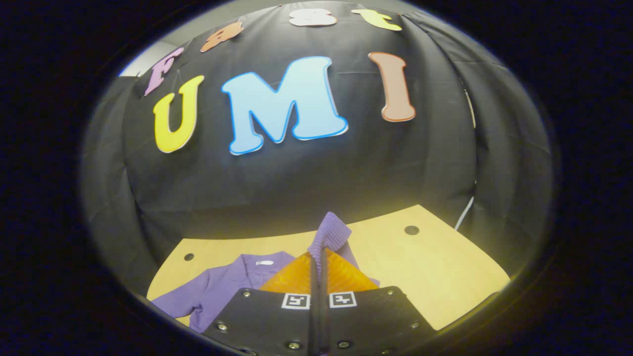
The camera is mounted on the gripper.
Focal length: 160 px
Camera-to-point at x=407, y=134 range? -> Around 45.1 cm.
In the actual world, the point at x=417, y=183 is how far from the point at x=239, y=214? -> Around 67.8 cm.
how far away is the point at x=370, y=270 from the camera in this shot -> Around 33.0 cm.
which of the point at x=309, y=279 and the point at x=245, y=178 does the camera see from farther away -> The point at x=245, y=178.
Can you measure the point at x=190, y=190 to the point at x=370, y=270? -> Around 65.3 cm.
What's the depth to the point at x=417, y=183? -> Around 53.4 cm.
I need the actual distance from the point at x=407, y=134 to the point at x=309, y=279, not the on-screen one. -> Around 54.3 cm.
